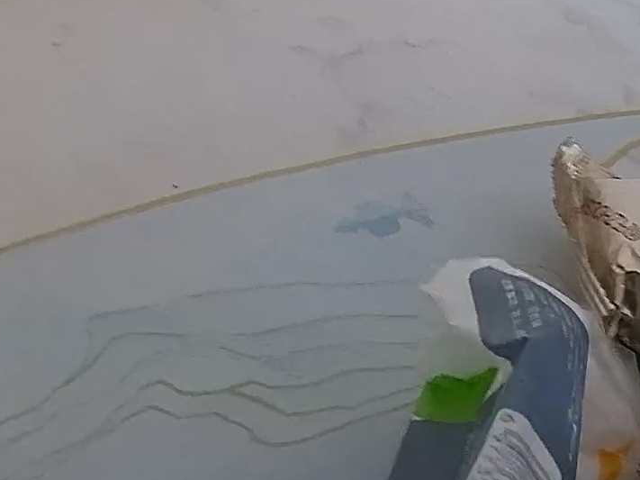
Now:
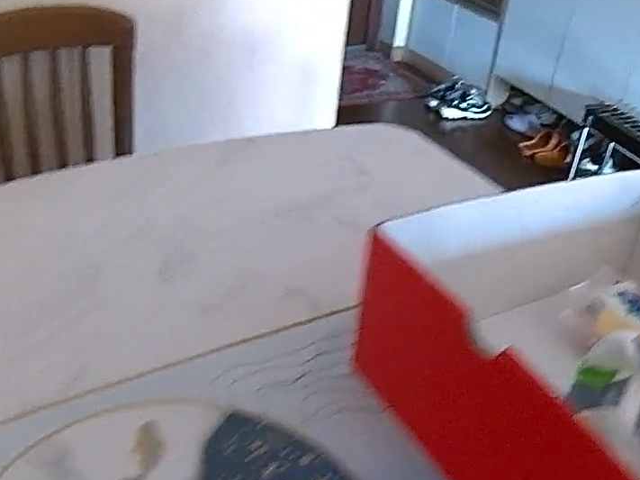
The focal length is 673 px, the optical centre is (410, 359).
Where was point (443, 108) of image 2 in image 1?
hidden
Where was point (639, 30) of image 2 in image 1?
out of view
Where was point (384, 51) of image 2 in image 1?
out of view
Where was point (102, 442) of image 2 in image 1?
out of view
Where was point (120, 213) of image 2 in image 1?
out of view
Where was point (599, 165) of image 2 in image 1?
out of view
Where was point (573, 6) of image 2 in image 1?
out of view
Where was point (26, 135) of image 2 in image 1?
out of view
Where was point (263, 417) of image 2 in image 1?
out of view
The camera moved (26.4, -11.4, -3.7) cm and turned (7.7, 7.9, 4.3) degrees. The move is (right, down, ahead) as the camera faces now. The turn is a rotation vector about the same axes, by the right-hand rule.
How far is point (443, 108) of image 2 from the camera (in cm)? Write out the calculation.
Match in image 1: hidden, so can't triangulate
Depth by eye ≈ 260.7 cm
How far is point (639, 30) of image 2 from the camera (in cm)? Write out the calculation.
Match in image 1: out of view, so can't triangulate
Depth by eye ≈ 193.1 cm
